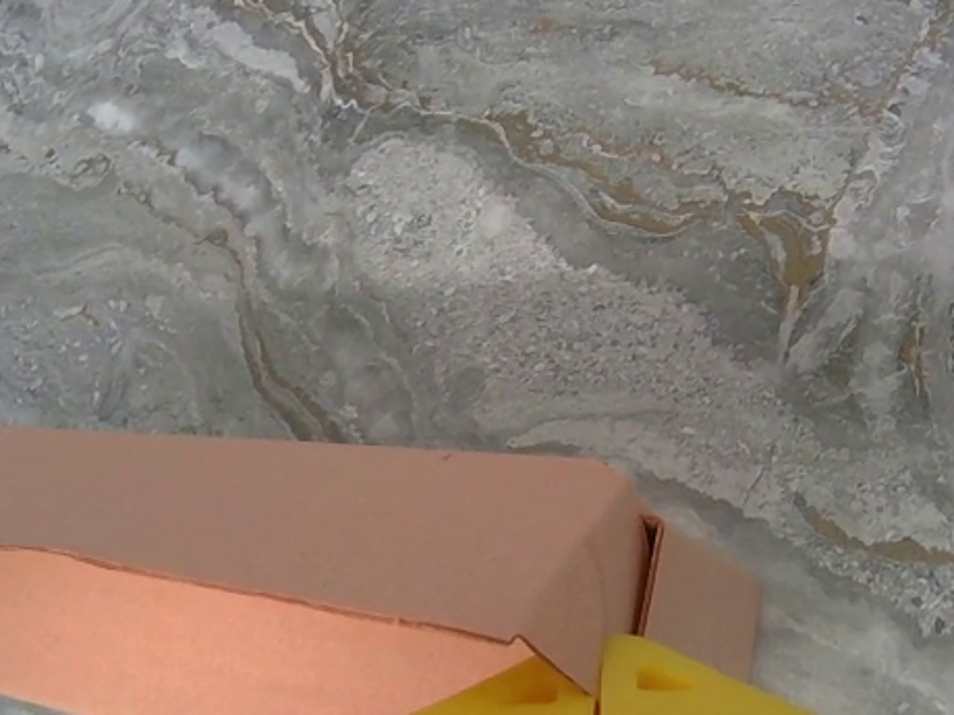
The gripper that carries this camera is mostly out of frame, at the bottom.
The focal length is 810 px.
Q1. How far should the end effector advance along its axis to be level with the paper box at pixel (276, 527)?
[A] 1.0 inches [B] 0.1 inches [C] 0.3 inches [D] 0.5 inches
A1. A

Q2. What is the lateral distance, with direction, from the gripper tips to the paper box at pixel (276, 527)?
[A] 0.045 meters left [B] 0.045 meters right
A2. A

